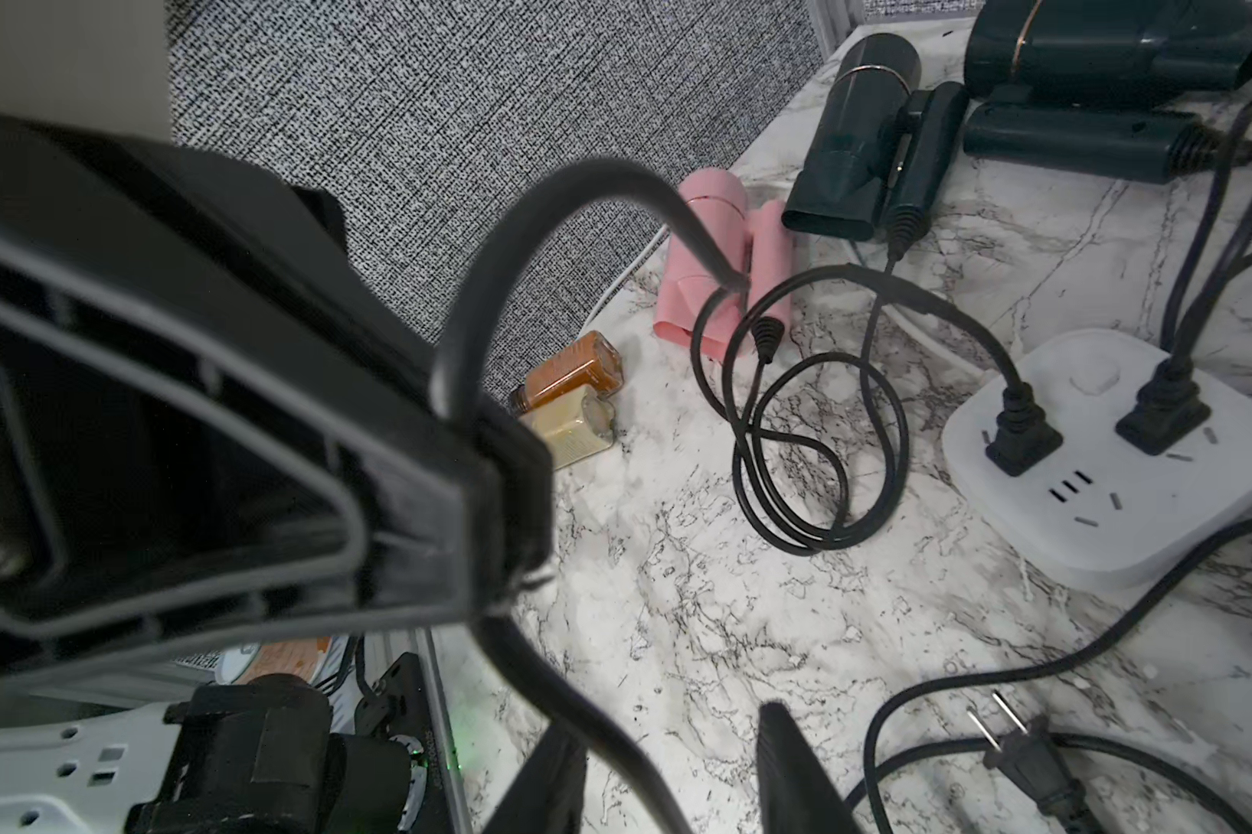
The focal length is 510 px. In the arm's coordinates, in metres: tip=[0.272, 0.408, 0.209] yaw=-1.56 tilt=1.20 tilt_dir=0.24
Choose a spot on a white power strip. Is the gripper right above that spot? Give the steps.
White power strip: at (1106, 511)
Where the gripper would land: (902, 825)
Offset right in the picture: about 0.115 m
Offset up in the picture: about 0.097 m
Picture right, in the arm's axes = (cos(yaw), sin(yaw)) = (cos(-1.56), sin(-1.56)) = (0.011, -1.000)
Picture up, in the arm's axes = (-sin(yaw), cos(yaw)) = (1.000, 0.011)
Move = offset right * picture right + offset up * picture up = 0.115 * (0.011, -1.000) + 0.097 * (1.000, 0.011) = (0.098, -0.114) m
Target = tip + move = (0.272, 0.408) + (0.098, -0.114) = (0.370, 0.294) m
Distance to move = sqrt(0.098^2 + (-0.114)^2) = 0.150 m
Lined up (within 0.02 m)? 0.150 >= 0.02, so no
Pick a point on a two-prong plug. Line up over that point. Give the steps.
Two-prong plug: at (1024, 757)
Where the gripper would land: (902, 825)
Offset right in the picture: about 0.054 m
Offset up in the picture: about 0.017 m
Picture right, in the arm's axes = (cos(yaw), sin(yaw)) = (cos(-1.56), sin(-1.56)) = (0.011, -1.000)
Picture up, in the arm's axes = (-sin(yaw), cos(yaw)) = (1.000, 0.011)
Move = offset right * picture right + offset up * picture up = 0.054 * (0.011, -1.000) + 0.017 * (1.000, 0.011) = (0.018, -0.054) m
Target = tip + move = (0.272, 0.408) + (0.018, -0.054) = (0.290, 0.354) m
Distance to move = sqrt(0.018^2 + (-0.054)^2) = 0.057 m
Lined up to begin with (within 0.02 m)? 0.057 >= 0.02, so no
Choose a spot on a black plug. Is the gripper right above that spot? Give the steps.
Black plug: at (1168, 412)
Where the gripper would land: (902, 825)
Offset right in the picture: about 0.144 m
Offset up in the picture: about 0.119 m
Picture right, in the arm's axes = (cos(yaw), sin(yaw)) = (cos(-1.56), sin(-1.56)) = (0.011, -1.000)
Picture up, in the arm's axes = (-sin(yaw), cos(yaw)) = (1.000, 0.011)
Move = offset right * picture right + offset up * picture up = 0.144 * (0.011, -1.000) + 0.119 * (1.000, 0.011) = (0.121, -0.143) m
Target = tip + move = (0.272, 0.408) + (0.121, -0.143) = (0.393, 0.265) m
Distance to move = sqrt(0.121^2 + (-0.143)^2) = 0.187 m
Lined up (within 0.02 m)? 0.187 >= 0.02, so no
